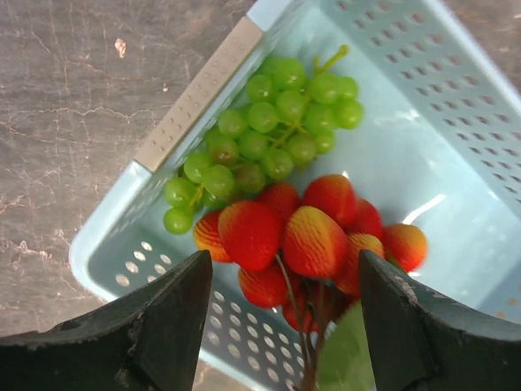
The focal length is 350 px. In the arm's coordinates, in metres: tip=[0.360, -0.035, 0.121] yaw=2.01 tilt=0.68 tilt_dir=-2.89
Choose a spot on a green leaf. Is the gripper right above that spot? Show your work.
Green leaf: at (345, 363)
Going straight down, the gripper lands at: (272, 232)
Offset right in the picture ≈ 0.033 m
Offset up in the picture ≈ -0.061 m
Picture right, in the arm's axes = (cos(yaw), sin(yaw)) = (cos(2.01), sin(2.01)) = (-0.425, 0.905)
Picture up, in the arm's axes = (-sin(yaw), cos(yaw)) = (-0.905, -0.425)
Move = offset right * picture right + offset up * picture up = 0.033 * (-0.425, 0.905) + (-0.061) * (-0.905, -0.425) = (0.041, 0.056) m
New position = tip + move = (0.360, -0.035) + (0.041, 0.056) = (0.401, 0.021) m
Distance to move = sqrt(0.041^2 + 0.056^2) = 0.069 m
Lined up (within 0.02 m)? 0.069 >= 0.02, so no
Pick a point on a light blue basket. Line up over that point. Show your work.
Light blue basket: at (460, 142)
Going straight down, the gripper lands at: (272, 232)
Offset right in the picture ≈ 0.144 m
Offset up in the picture ≈ 0.046 m
Picture right, in the arm's axes = (cos(yaw), sin(yaw)) = (cos(2.01), sin(2.01)) = (-0.425, 0.905)
Picture up, in the arm's axes = (-sin(yaw), cos(yaw)) = (-0.905, -0.425)
Move = offset right * picture right + offset up * picture up = 0.144 * (-0.425, 0.905) + 0.046 * (-0.905, -0.425) = (-0.103, 0.111) m
New position = tip + move = (0.360, -0.035) + (-0.103, 0.111) = (0.257, 0.076) m
Distance to move = sqrt((-0.103)^2 + 0.111^2) = 0.151 m
Already lined up (within 0.02 m)? 0.151 >= 0.02, so no
